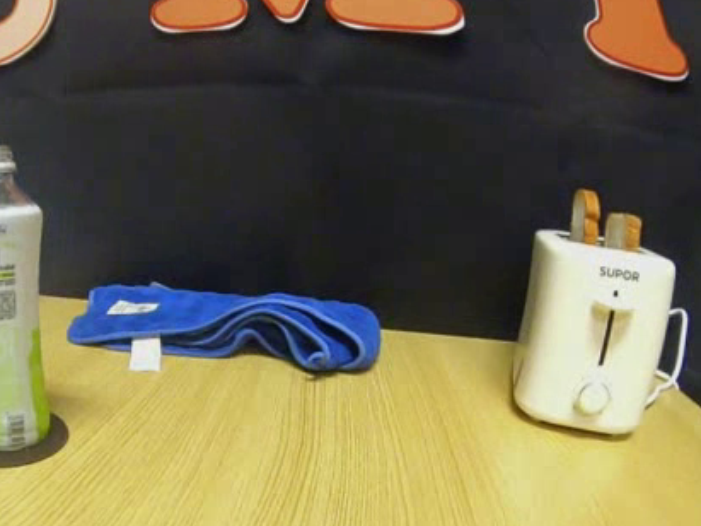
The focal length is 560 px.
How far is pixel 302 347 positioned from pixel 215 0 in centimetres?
43.3

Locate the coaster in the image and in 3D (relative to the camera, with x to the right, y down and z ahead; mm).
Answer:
[4, 458], at (-209, 143, 269)

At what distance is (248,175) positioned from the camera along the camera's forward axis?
60.1 centimetres

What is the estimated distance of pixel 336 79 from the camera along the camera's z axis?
0.56 metres

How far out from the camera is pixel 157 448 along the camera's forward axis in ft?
1.07

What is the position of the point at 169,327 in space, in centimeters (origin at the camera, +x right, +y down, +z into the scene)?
(-18.8, 7.6, 54.0)

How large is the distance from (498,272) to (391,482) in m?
0.35

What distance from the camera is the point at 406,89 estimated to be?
56.2 cm

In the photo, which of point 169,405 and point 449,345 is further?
point 449,345

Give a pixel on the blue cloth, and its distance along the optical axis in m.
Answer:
(229, 325), 0.535 m

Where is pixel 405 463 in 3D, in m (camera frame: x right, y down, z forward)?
(0.048, 0.146, 0.350)

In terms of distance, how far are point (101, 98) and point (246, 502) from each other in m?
0.54

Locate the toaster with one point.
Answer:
(590, 333)

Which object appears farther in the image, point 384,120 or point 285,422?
point 384,120

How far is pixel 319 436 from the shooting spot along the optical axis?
379mm

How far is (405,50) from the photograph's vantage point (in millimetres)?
549

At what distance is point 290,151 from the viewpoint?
23.21 inches

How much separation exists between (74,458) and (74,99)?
1.630 ft

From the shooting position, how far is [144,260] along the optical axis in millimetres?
635
